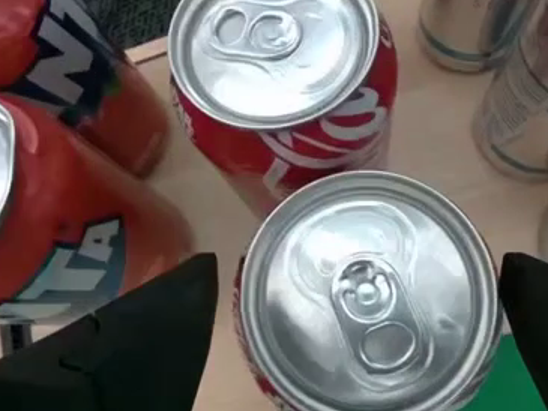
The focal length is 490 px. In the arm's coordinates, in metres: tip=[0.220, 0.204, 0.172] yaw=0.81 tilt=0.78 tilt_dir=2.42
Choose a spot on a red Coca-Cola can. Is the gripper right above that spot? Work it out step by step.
Red Coca-Cola can: pixel (367, 297)
Spot straight below the gripper: (360, 276)
Error right in the picture ≈ 0.001 m
Error up in the picture ≈ -0.008 m
Picture right, in the arm's axes = (cos(yaw), sin(yaw)) = (cos(0.81), sin(0.81)) = (0.689, 0.724)
Picture up, in the arm's axes = (-sin(yaw), cos(yaw)) = (-0.724, 0.689)
Move = error right × picture right + error up × picture up = 0.001 × (0.689, 0.724) + (-0.008) × (-0.724, 0.689) = (0.006, -0.005) m
Goal = tip + move = (0.220, 0.204) + (0.006, -0.005) = (0.226, 0.199) m
Length of the move = √(0.006² + (-0.005)²) = 0.008 m
Lined up (within 0.02 m)? 0.008 < 0.02, so yes
